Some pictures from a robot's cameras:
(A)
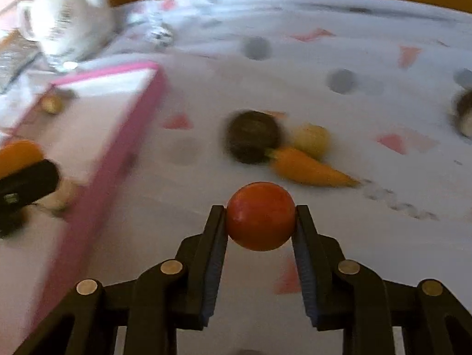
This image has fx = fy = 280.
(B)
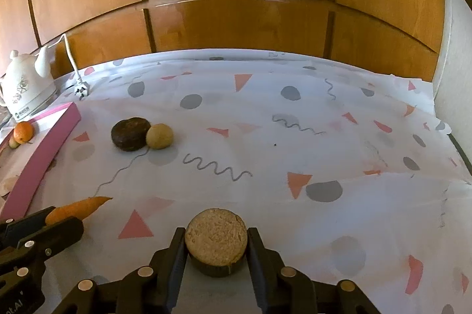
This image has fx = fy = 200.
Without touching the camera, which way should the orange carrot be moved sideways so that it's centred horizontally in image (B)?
right
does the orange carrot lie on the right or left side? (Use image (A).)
right
